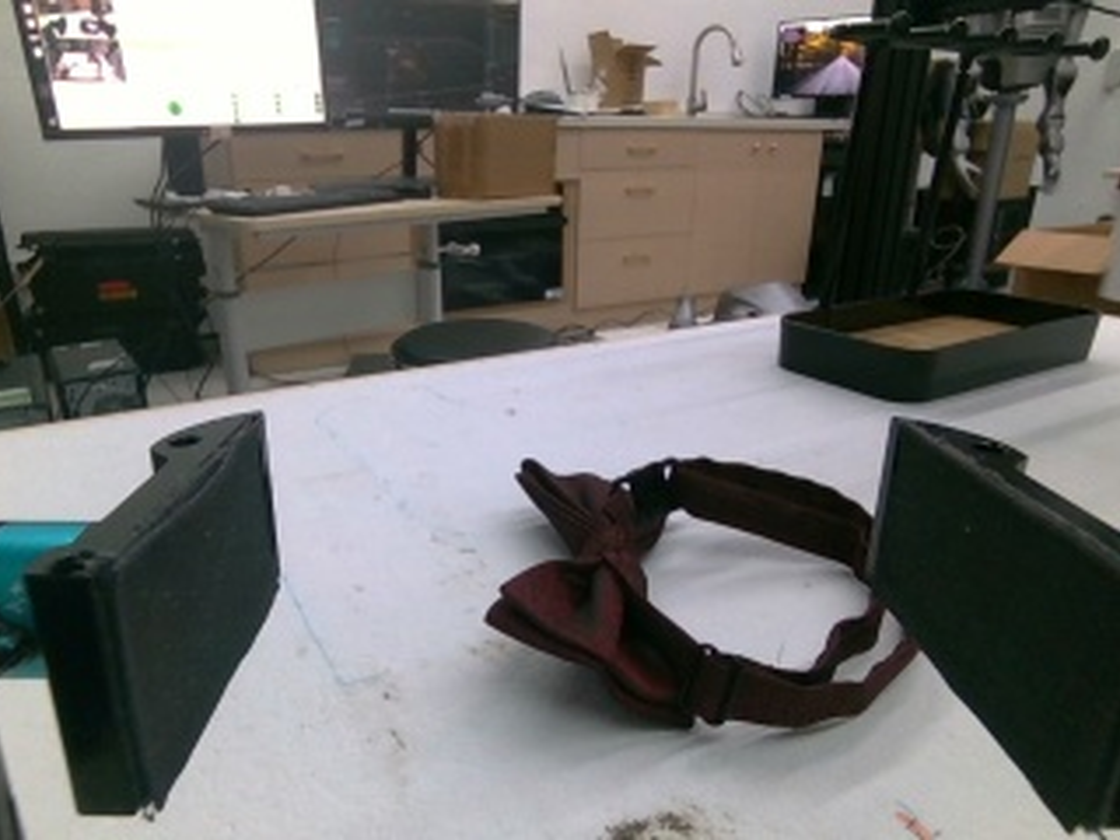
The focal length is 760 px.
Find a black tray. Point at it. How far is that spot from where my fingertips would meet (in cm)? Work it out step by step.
Where the fingertips would meet: at (562, 470), depth: about 11.4 cm
Black tray: at (964, 348), depth: about 40.6 cm
Ahead = object depth - fingertip depth = 40.6 - 11.4 = 29.2 cm
Right of the fingertips: about 24.1 cm
Down from the fingertips: about -4.6 cm
Total distance = sqrt(ahead^2 + right^2 + down^2) = sqrt(29.2^2 + 24.1^2 + (-4.6)^2) = 38.1 cm
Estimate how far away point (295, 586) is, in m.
0.25
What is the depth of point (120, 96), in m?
1.45
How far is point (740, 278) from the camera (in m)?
3.28
